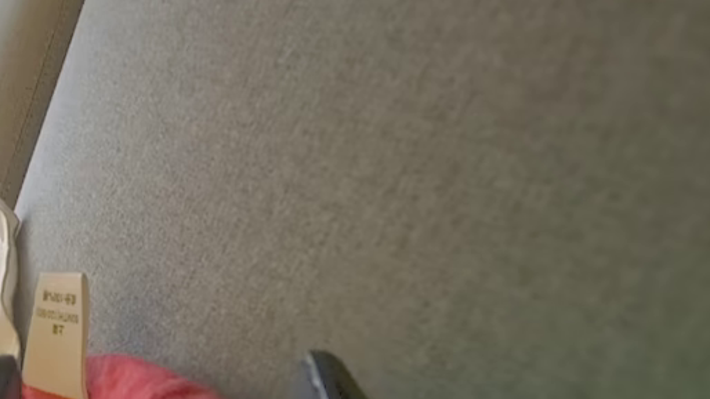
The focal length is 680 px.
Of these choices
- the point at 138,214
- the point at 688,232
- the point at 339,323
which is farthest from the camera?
the point at 138,214

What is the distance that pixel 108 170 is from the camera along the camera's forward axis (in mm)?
215

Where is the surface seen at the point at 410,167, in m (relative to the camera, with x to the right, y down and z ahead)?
(0.008, -0.005, 0.119)

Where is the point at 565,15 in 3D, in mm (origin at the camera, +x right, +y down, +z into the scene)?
(27, -24, 108)

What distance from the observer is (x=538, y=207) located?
0.102 metres

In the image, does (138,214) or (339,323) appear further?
(138,214)

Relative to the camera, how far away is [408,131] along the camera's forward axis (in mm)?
122

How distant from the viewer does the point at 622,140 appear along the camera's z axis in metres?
0.097

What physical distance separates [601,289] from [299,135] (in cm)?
6.8

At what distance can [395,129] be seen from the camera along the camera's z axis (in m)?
0.124

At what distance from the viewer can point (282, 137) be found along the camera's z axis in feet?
0.479

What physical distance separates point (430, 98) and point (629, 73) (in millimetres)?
30

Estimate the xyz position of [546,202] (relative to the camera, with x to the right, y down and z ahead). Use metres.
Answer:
(0.024, 0.001, 0.101)

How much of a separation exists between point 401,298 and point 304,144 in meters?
0.042

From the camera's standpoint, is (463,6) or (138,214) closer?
(463,6)

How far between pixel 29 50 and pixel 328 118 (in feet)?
1.544

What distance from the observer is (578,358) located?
0.301 ft

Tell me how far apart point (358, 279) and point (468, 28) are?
0.137 feet

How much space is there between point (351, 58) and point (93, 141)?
0.428 feet

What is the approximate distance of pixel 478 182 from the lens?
10.9 cm

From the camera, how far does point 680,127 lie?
93 mm

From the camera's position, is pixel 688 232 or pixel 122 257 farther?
pixel 122 257

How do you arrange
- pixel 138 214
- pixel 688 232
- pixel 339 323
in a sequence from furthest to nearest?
pixel 138 214 > pixel 339 323 > pixel 688 232
